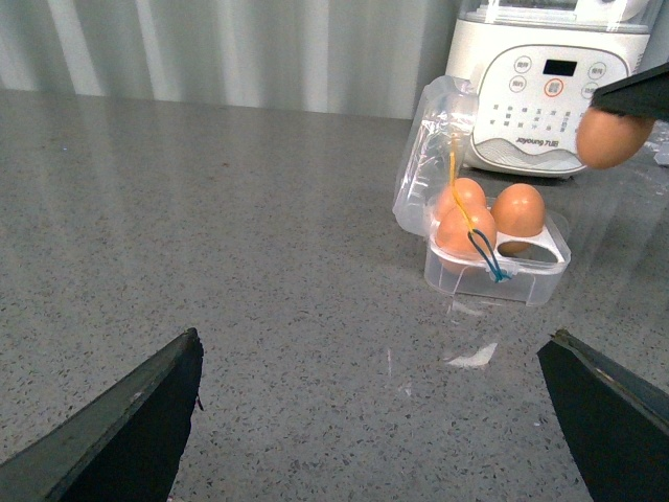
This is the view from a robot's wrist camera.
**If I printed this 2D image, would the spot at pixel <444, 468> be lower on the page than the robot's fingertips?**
Yes.

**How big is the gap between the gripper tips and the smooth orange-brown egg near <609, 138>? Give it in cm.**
23.1 cm.

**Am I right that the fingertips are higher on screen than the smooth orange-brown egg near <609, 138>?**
No.

